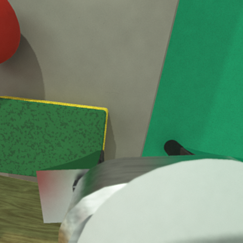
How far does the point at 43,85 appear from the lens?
0.518 feet

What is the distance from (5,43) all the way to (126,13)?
11.0cm

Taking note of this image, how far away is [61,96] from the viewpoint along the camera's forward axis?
160mm

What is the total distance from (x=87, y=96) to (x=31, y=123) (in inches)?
2.34

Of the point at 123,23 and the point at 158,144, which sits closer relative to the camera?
the point at 123,23

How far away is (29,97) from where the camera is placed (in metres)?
0.16

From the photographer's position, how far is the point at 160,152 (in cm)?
91.9

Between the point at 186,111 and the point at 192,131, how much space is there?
127 mm

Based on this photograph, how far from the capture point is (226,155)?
92.5 centimetres

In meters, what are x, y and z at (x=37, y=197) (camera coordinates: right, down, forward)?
(-0.345, 0.313, 0.612)

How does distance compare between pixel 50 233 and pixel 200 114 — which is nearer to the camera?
pixel 50 233

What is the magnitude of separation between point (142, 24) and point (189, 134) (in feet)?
2.81

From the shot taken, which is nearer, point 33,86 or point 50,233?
point 33,86

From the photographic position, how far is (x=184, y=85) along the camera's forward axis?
0.85 m

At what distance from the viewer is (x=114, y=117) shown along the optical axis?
164 mm

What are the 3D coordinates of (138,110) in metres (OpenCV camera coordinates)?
(0.018, -0.012, 0.163)

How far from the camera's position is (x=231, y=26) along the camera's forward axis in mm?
801
